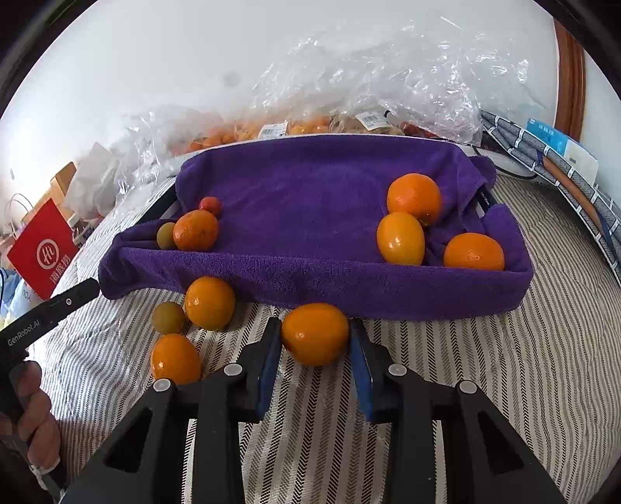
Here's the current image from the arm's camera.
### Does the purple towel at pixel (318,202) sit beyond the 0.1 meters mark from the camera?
yes

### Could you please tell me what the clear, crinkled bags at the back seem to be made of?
They seem to be made of thin, transparent plastic.

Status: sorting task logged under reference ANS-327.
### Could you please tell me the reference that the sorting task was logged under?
The sorting task was logged under reference ANS-327.

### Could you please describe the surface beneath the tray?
The tray is resting on a light fabric covering with dark stripes.

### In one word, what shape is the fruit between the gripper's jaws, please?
Round

